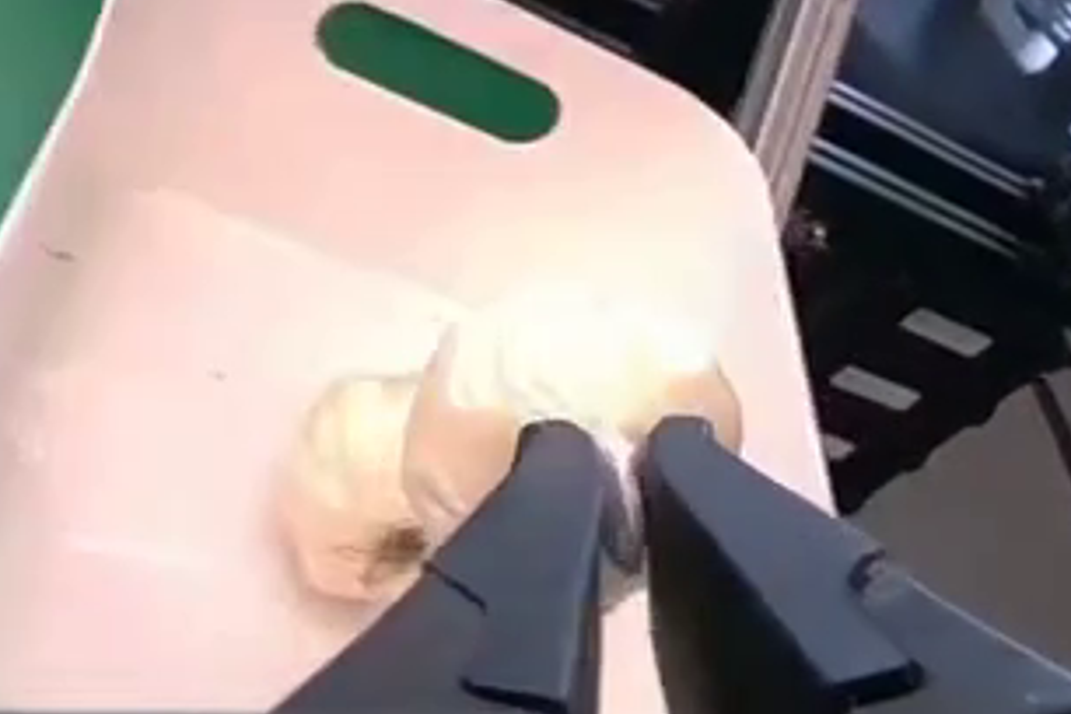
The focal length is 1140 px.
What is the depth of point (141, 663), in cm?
20.1
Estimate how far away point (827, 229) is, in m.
0.45
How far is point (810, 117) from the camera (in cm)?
37.6
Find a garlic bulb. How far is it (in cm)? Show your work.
Pixel: (348, 512)
Edges: (343, 383), (358, 600)
Span in the image = √((358 − 343)² + (600 − 383)²) = 218 px
Actual span ≈ 4.0 cm
Distance = focal length × actual span ÷ span in the image = 1140 × 4.0 ÷ 218 = 20.9 cm
